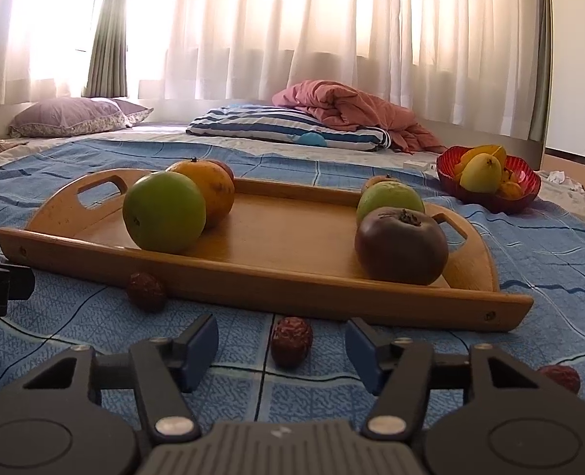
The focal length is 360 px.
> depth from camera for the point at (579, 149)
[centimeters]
114.4
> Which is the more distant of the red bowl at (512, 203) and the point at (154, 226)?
red bowl at (512, 203)
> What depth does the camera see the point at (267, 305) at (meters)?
0.203
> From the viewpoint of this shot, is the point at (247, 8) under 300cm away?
yes
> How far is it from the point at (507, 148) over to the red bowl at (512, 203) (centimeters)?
137.7
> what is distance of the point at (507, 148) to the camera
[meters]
1.632
